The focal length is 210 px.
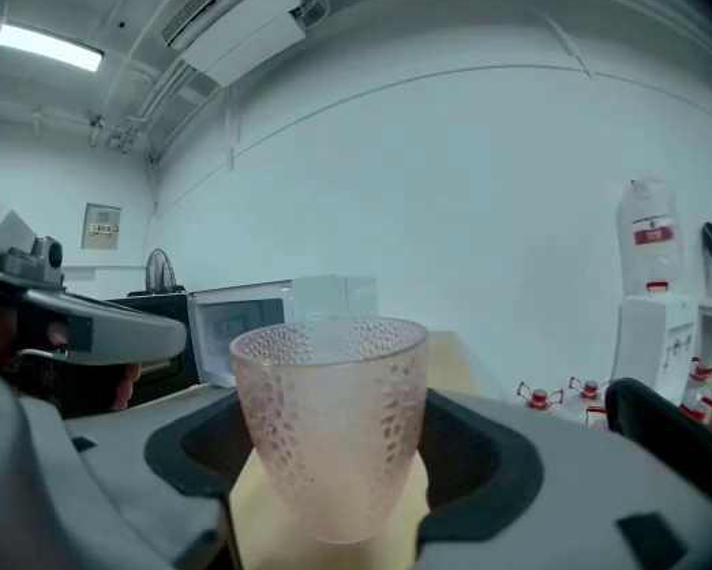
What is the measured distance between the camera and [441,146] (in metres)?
0.859

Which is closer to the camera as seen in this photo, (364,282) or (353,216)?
(364,282)

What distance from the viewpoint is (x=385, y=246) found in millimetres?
969

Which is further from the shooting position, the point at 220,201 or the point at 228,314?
the point at 220,201

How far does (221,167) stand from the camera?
1392mm

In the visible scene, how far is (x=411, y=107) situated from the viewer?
2.924ft

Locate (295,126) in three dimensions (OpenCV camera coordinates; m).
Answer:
(-0.384, -1.061, 1.136)

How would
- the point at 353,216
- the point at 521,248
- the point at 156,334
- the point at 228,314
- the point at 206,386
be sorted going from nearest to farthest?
the point at 156,334, the point at 206,386, the point at 228,314, the point at 521,248, the point at 353,216

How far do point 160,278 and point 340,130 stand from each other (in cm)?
167.3

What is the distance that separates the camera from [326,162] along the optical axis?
3.489 ft

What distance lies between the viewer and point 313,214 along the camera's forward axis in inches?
43.18

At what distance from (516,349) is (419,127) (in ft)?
3.744

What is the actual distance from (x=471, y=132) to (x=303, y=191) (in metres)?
0.938

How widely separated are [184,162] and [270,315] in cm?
233.9

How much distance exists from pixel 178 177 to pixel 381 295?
252.3 cm

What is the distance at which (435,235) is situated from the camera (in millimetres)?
889

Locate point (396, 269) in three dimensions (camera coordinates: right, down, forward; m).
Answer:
(0.187, -0.072, 0.953)

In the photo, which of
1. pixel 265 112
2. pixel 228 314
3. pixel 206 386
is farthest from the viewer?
pixel 265 112

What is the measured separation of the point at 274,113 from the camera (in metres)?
1.203

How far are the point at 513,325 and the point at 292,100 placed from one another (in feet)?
6.255

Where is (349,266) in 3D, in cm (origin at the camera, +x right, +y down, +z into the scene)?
(-3.0, -9.2, 103.0)

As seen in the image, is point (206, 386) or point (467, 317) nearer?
point (206, 386)

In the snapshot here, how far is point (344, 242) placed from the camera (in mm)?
1037
